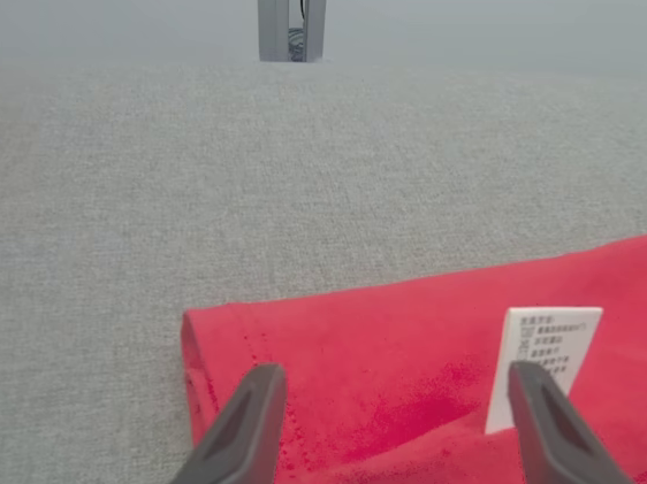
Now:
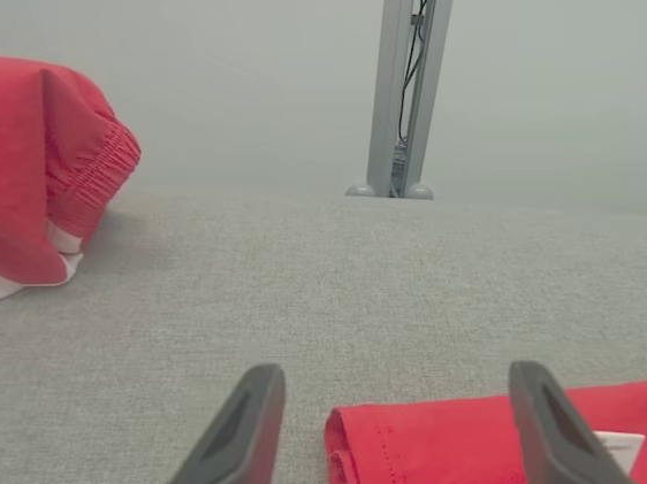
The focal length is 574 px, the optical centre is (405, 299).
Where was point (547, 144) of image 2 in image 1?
[465, 5]
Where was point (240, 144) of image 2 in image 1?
[99, 16]
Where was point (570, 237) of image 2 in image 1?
[494, 95]
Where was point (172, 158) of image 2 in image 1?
[17, 38]
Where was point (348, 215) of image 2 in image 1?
[222, 79]
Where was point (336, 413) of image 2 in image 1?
[187, 317]
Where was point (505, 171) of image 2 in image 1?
[420, 40]
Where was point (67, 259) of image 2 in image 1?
out of view
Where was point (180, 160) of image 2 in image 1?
[27, 40]
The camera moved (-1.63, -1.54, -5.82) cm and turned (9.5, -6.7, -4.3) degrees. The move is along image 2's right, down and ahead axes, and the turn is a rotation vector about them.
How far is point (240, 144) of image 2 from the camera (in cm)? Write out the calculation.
In image 1: (99, 16)
Lens distortion: too large to triangulate
Depth ≈ 68.0 cm
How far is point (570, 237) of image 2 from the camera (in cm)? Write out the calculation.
In image 1: (494, 95)
Lens distortion: small
With the camera's turn undone = (494, 95) rotated by (-9.5, 6.7, 4.3) degrees = (570, 203)
Parallax in y = 203 - 237 = -34 px
Pixels from centre = 203 - 299 = -96 px
Depth = (focal length · move down - pixels from centre · move ahead) / parallax = (574 · (-1.54) - (-96) · (-5.82)) / (-34) = (-883.96 - 558.72) / (-34) = -1442.68 / (-34) = 42.4 cm
